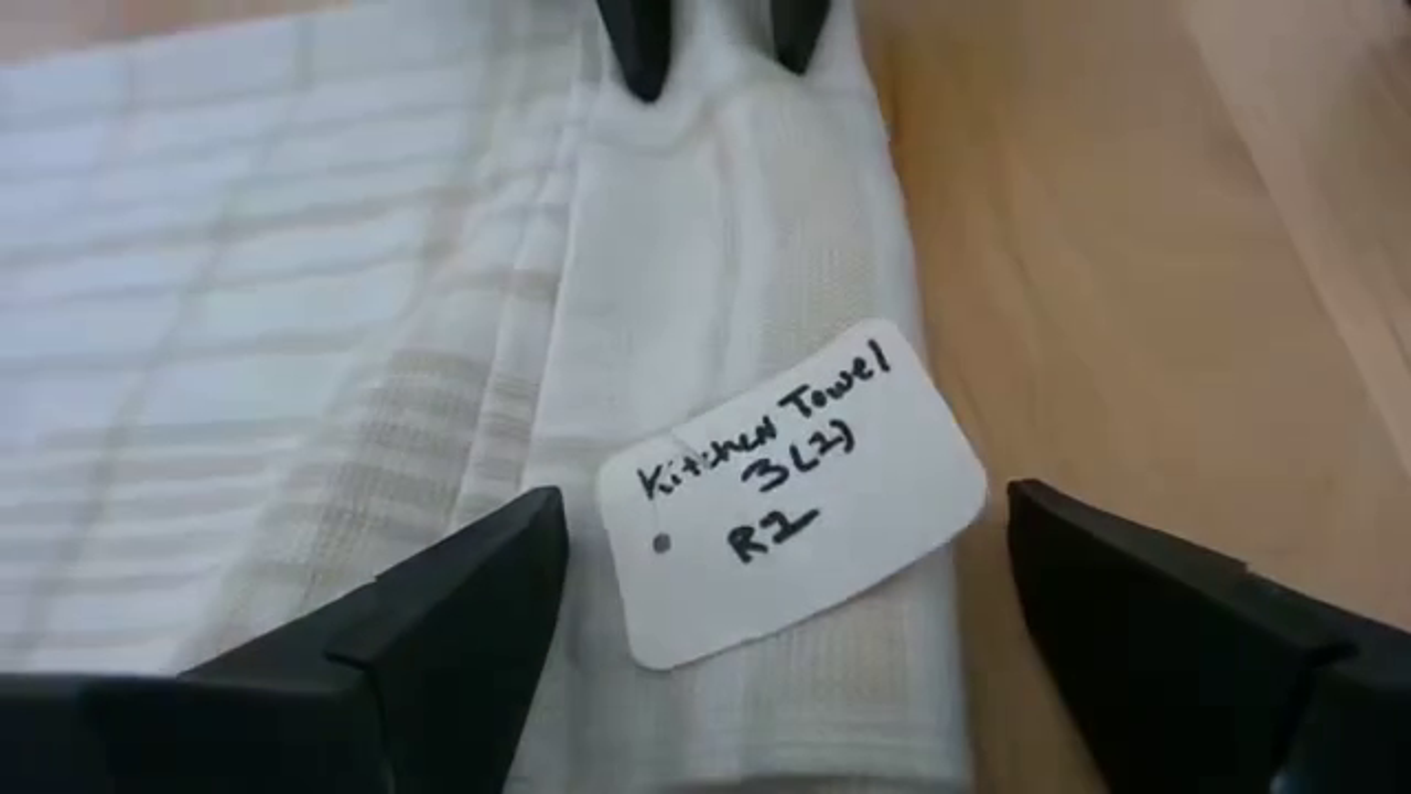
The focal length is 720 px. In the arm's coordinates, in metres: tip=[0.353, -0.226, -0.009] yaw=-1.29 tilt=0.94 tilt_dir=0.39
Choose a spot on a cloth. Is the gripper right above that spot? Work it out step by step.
Cloth: at (393, 267)
Spot straight below the gripper: (777, 532)
Gap right in the image ≈ -0.080 m
Gap up in the image ≈ 0.066 m
Image right, in the arm's axes = (cos(yaw), sin(yaw)) = (cos(-1.29), sin(-1.29)) = (0.277, -0.961)
Image up, in the arm's axes = (-sin(yaw), cos(yaw)) = (0.961, 0.277)
Move = gap right × image right + gap up × image up = -0.080 × (0.277, -0.961) + 0.066 × (0.961, 0.277) = (0.041, 0.095) m
Goal = tip + move = (0.353, -0.226) + (0.041, 0.095) = (0.394, -0.131) m
Length of the move = √(0.041² + 0.095²) = 0.103 m
Lined up (within 0.02 m)? 0.103 ≥ 0.02, so no
